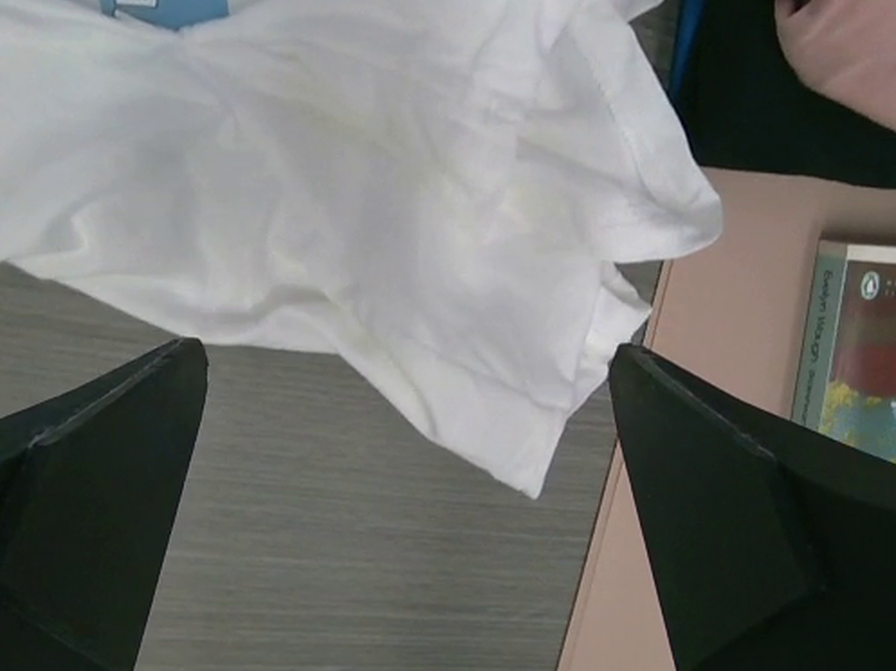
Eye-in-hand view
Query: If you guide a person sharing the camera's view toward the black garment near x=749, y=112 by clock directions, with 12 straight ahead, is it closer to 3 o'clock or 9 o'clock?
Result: 3 o'clock
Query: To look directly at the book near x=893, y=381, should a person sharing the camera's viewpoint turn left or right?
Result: right
